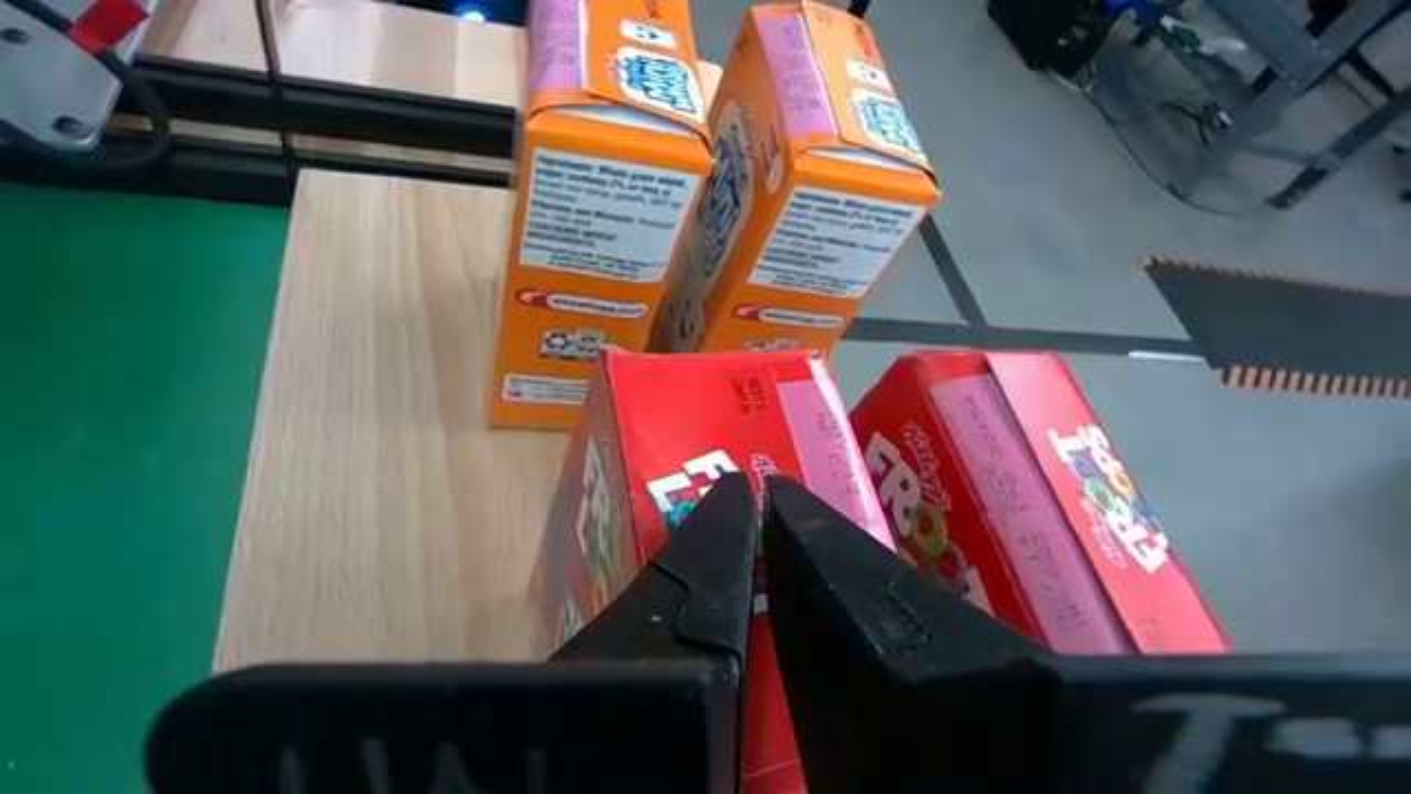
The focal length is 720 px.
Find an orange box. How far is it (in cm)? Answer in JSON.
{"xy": [614, 146], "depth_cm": 15.3}
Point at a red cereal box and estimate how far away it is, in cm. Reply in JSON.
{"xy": [1021, 519], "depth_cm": 11.6}
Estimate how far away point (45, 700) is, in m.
0.192
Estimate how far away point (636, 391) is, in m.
0.107
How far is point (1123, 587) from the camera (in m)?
0.107
